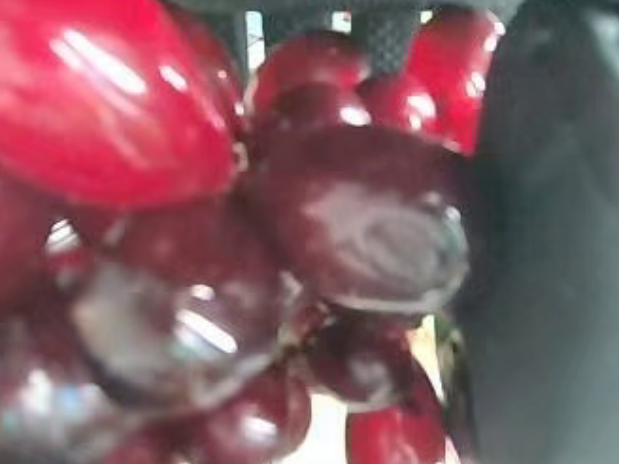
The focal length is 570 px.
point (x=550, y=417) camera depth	6.1 cm
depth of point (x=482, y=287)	6.5 cm
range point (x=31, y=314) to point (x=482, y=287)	5.1 cm
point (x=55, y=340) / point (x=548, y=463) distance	5.6 cm
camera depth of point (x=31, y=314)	6.5 cm
